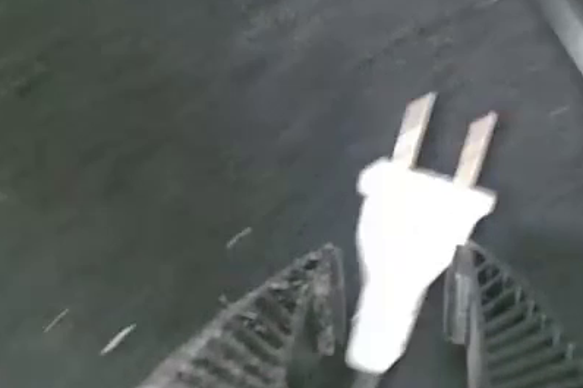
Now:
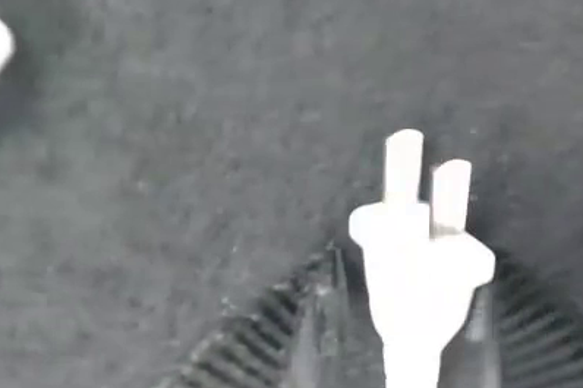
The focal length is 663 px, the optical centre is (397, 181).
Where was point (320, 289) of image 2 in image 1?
moved
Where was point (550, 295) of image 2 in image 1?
on the gripper
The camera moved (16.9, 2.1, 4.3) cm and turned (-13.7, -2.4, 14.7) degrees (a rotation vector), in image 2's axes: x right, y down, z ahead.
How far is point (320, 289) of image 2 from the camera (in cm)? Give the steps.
Same point in image 1: it moved, so can't triangulate
Depth: about 11.4 cm
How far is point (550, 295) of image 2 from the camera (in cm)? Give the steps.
Same point in image 1: it moves with the camera, so can't triangulate
Depth: about 10.8 cm
